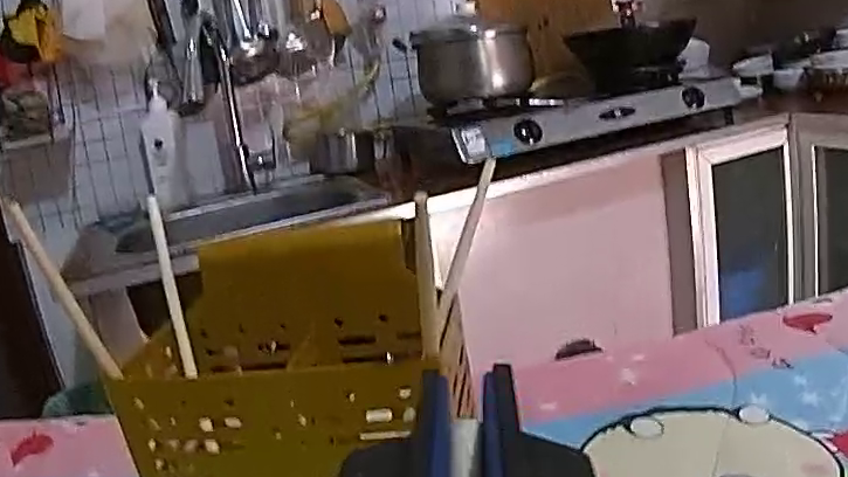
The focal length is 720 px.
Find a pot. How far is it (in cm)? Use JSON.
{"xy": [468, 55], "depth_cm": 141.6}
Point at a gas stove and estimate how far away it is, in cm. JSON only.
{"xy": [539, 124], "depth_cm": 136.4}
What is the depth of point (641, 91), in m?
1.481
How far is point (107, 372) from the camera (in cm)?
28.5
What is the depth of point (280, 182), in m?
1.613
